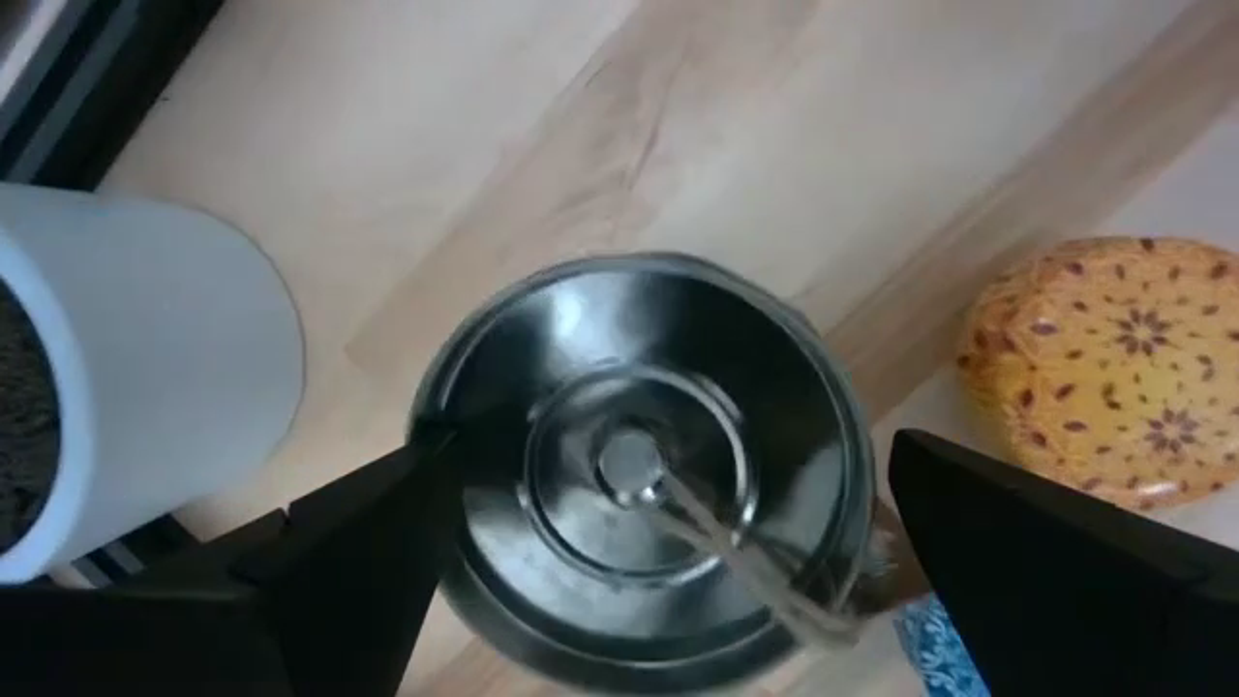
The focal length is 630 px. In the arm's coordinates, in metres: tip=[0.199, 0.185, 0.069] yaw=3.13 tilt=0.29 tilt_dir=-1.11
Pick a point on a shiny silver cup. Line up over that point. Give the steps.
Shiny silver cup: at (641, 465)
Spot straight below the gripper: (681, 465)
Error right in the image: about -0.006 m
Error up in the image: about 0.003 m
Image right, in the arm's axes = (cos(yaw), sin(yaw)) = (cos(3.13), sin(3.13)) = (-1.000, 0.012)
Image up, in the arm's axes = (-sin(yaw), cos(yaw)) = (-0.012, -1.000)
Move = error right * image right + error up * image up = -0.006 * (-1.000, 0.012) + 0.003 * (-0.012, -1.000) = (0.006, -0.003) m
Target = tip + move = (0.199, 0.185) + (0.006, -0.003) = (0.205, 0.182) m
Length of the move = sqrt(0.006^2 + (-0.003)^2) = 0.007 m
Lined up to begin with (within 0.02 m)? 0.007 < 0.02, so yes
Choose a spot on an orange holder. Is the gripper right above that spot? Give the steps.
Orange holder: at (1114, 370)
Spot straight below the gripper: (681, 465)
Error right in the image: about 0.090 m
Error up in the image: about 0.014 m
Image right, in the arm's axes = (cos(yaw), sin(yaw)) = (cos(3.13), sin(3.13)) = (-1.000, 0.012)
Image up, in the arm's axes = (-sin(yaw), cos(yaw)) = (-0.012, -1.000)
Move = error right * image right + error up * image up = 0.090 * (-1.000, 0.012) + 0.014 * (-0.012, -1.000) = (-0.090, -0.013) m
Target = tip + move = (0.199, 0.185) + (-0.090, -0.013) = (0.109, 0.172) m
Length of the move = sqrt((-0.090)^2 + (-0.013)^2) = 0.091 m
Lined up (within 0.02 m)? 0.091 >= 0.02, so no
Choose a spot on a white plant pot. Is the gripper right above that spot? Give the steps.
White plant pot: at (136, 388)
Spot straight below the gripper: (681, 465)
Error right in the image: about -0.118 m
Error up in the image: about 0.011 m
Image right, in the arm's axes = (cos(yaw), sin(yaw)) = (cos(3.13), sin(3.13)) = (-1.000, 0.012)
Image up, in the arm's axes = (-sin(yaw), cos(yaw)) = (-0.012, -1.000)
Move = error right * image right + error up * image up = -0.118 * (-1.000, 0.012) + 0.011 * (-0.012, -1.000) = (0.118, -0.012) m
Target = tip + move = (0.199, 0.185) + (0.118, -0.012) = (0.317, 0.173) m
Length of the move = sqrt(0.118^2 + (-0.012)^2) = 0.119 m
Lined up (within 0.02 m)? 0.119 >= 0.02, so no
